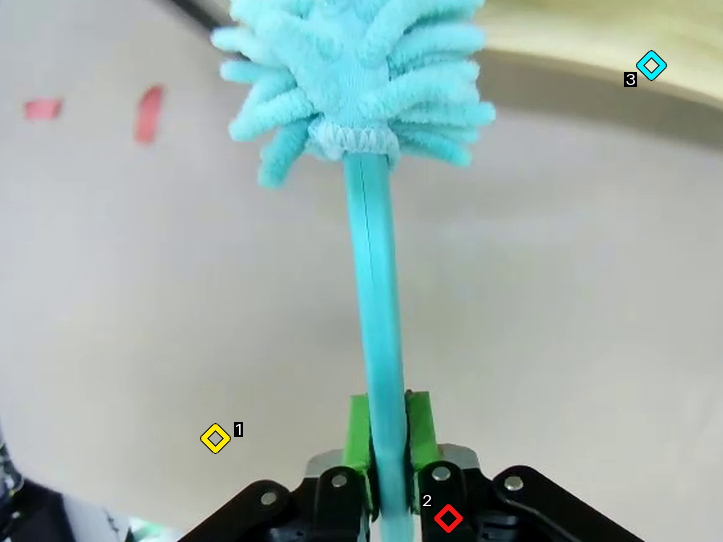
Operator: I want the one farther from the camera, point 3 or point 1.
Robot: point 1
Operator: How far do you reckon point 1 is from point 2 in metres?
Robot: 0.332
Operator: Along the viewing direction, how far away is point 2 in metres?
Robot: 0.086
